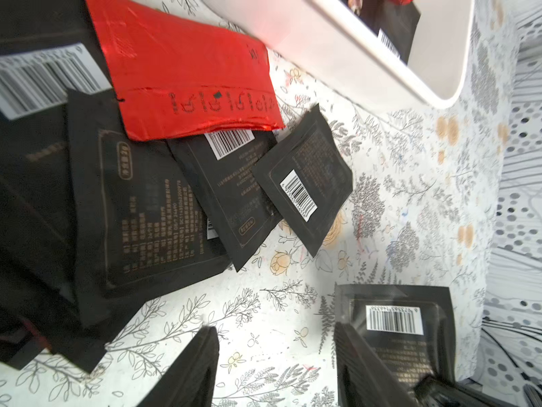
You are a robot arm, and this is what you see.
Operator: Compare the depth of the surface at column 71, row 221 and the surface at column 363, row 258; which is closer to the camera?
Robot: surface at column 71, row 221
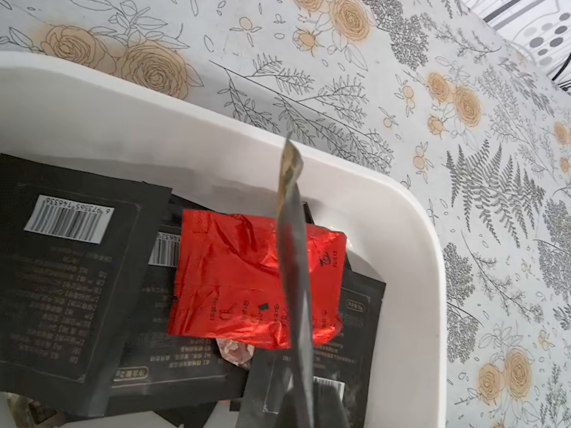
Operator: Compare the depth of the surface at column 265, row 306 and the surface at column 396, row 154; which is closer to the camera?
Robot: surface at column 265, row 306
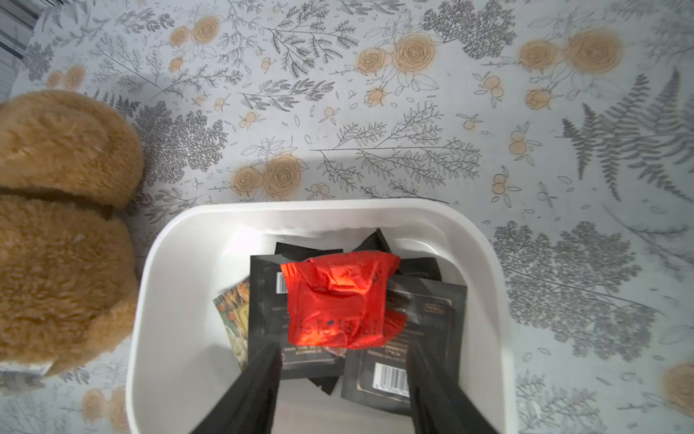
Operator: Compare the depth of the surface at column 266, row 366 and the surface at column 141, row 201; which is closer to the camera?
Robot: surface at column 266, row 366
